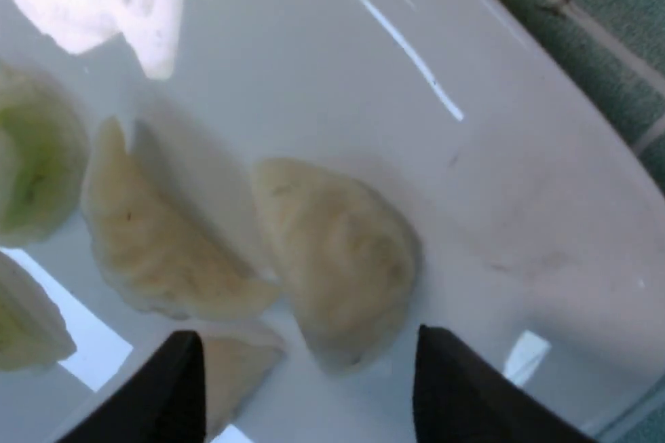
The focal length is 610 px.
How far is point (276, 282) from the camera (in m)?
0.158
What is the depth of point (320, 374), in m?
0.162
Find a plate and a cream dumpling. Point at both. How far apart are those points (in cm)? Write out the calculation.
Plate: at (449, 63), depth ≈ 12.9 cm
Cream dumpling: at (341, 252), depth ≈ 14.1 cm
Gap in the image plane ≈ 4.6 cm
Depth gap = 14.1 − 12.9 = 1.2 cm
Distance = √(gap in the image plane² + depth gap²) = √(4.6² + 1.2²) = 4.8 cm
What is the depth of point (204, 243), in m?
0.157
